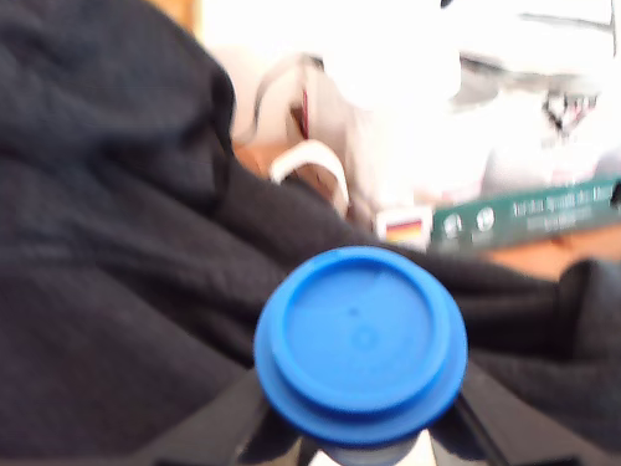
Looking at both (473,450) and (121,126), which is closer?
(473,450)

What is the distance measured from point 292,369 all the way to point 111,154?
0.785ft

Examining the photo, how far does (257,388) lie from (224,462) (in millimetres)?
24

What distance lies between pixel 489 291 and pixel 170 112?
0.619 feet

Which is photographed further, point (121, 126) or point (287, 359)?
point (121, 126)

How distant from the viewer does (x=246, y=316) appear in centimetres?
28.0

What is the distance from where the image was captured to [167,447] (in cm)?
8.4

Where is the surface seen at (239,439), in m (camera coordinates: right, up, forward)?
(-0.011, -0.031, 0.086)

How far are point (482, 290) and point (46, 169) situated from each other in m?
0.223

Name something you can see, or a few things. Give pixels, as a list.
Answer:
- capsule [360,344]

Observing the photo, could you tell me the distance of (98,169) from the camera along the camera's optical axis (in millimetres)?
293

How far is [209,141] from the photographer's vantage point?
316mm

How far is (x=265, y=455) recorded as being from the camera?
0.095 metres

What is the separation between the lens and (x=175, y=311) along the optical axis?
0.925 feet

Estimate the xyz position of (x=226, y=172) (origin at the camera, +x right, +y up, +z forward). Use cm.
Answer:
(-4.7, 3.4, 31.6)

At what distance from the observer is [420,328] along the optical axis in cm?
9.4

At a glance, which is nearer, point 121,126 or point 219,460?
point 219,460

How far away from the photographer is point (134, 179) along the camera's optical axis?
11.67 inches
